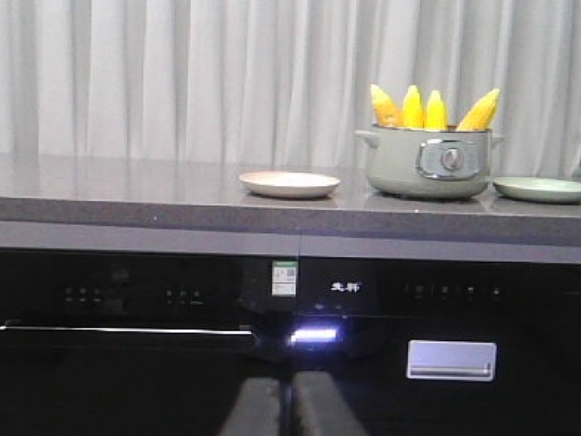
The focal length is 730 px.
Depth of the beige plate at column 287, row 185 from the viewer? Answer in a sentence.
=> In this image, the depth of the beige plate at column 287, row 185 is roughly 1.5 meters.
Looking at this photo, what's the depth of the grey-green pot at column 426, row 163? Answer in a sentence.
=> From the lens, the grey-green pot at column 426, row 163 is about 1.3 meters away.
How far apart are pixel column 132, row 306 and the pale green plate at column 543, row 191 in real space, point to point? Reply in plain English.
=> Straight-line distance, pixel column 132, row 306 to the pale green plate at column 543, row 191: 0.8 meters.
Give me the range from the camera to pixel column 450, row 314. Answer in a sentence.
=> The camera sees pixel column 450, row 314 at a depth of 1.3 meters.
